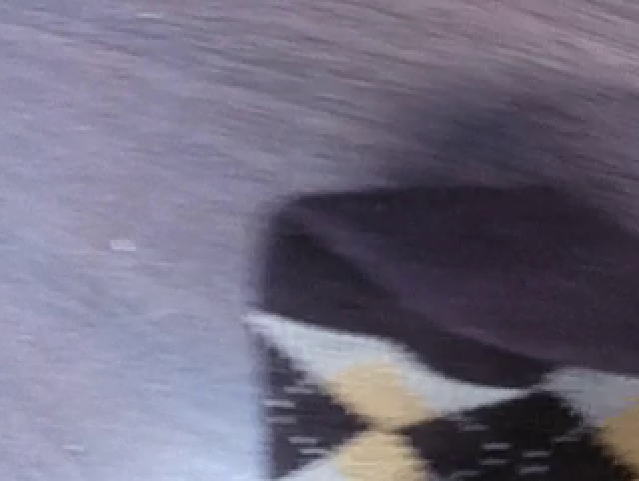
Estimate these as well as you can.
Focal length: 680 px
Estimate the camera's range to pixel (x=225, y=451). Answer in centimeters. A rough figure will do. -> Somewhere near 12 cm.
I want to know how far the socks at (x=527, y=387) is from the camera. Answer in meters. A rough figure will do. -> 0.09 m.
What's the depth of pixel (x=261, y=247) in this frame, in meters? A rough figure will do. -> 0.12 m or so.
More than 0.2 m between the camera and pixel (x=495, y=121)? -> no
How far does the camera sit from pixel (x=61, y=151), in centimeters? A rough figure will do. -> Looks like 13 cm.
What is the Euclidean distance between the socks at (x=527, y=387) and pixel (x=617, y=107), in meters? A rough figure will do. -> Around 0.04 m.
